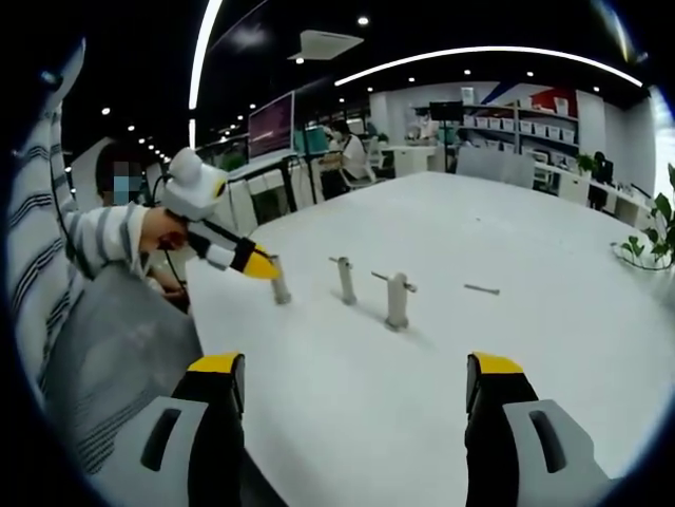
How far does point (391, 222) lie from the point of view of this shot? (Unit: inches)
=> 20 in
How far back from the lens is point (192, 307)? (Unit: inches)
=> 12 in
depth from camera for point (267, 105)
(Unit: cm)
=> 71 cm
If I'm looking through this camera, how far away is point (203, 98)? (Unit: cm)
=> 291 cm
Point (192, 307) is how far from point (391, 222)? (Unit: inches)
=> 18 in
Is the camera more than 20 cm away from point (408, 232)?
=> yes
